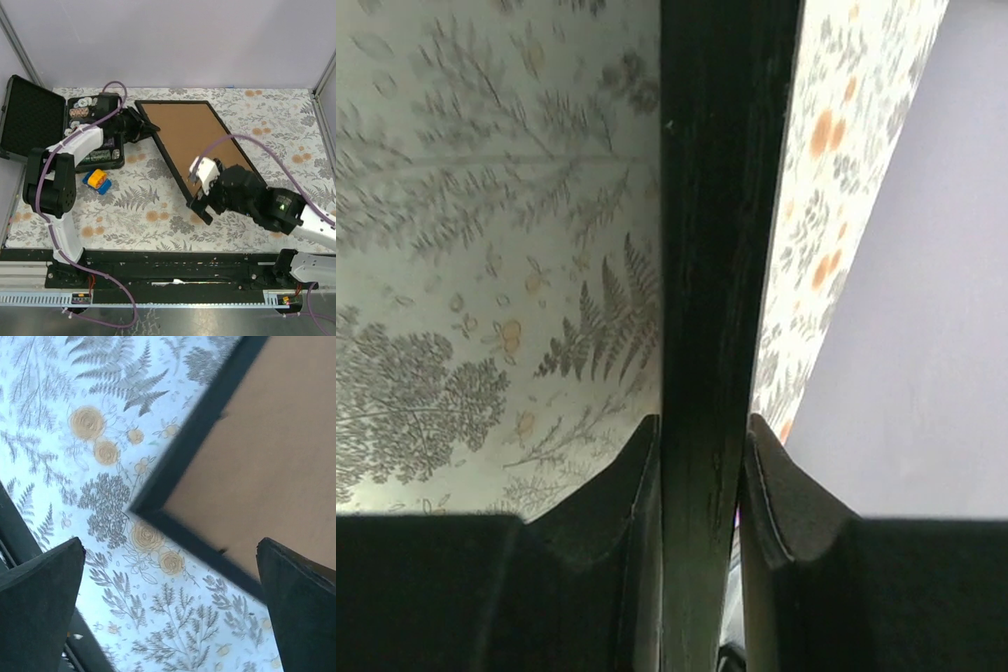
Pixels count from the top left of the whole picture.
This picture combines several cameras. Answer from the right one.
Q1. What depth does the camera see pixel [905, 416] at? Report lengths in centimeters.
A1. Close to 78.7 cm.

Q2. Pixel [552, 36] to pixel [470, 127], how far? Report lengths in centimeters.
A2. Best guess: 4.9 cm.

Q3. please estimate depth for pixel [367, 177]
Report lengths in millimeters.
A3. Estimated at 200 mm.

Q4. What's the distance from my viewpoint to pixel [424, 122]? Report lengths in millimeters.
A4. I'd say 208 mm.

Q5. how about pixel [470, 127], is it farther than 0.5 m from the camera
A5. no

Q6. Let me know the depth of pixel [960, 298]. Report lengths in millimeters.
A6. That's 730 mm.

